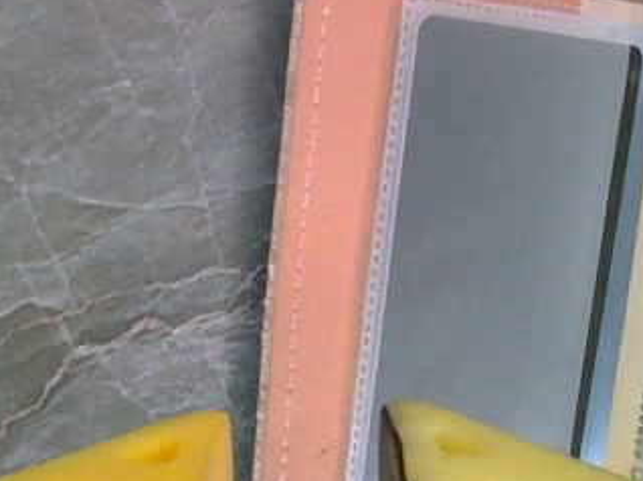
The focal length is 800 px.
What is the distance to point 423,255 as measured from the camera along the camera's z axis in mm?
125

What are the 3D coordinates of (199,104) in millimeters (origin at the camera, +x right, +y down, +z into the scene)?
(-17, -19, 107)

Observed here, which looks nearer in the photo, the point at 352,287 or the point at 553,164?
the point at 352,287

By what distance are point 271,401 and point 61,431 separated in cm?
2.9

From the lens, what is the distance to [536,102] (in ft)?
0.45

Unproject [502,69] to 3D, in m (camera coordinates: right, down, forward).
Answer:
(0.030, -0.028, 0.129)

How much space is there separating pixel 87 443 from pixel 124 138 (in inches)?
1.65

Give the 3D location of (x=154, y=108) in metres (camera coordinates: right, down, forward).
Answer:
(-0.022, -0.018, 0.103)

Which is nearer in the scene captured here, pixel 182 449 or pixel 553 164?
pixel 182 449

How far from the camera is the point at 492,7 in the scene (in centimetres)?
12.4

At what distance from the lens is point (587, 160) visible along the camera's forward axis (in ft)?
0.49

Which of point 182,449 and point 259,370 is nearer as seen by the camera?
point 182,449

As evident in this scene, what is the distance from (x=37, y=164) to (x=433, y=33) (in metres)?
0.06

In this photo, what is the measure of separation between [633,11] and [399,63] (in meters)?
0.06

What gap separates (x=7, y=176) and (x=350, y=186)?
0.05m

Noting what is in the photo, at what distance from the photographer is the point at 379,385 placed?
0.12m

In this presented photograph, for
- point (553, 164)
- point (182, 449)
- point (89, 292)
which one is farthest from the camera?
point (553, 164)

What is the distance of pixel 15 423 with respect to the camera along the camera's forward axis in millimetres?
104

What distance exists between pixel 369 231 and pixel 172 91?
0.115ft

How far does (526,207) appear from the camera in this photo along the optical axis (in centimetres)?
14.0

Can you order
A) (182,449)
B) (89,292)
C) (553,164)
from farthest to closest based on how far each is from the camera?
(553,164) → (89,292) → (182,449)

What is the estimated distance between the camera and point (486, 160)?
13.2cm

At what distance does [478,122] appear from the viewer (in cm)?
12.9
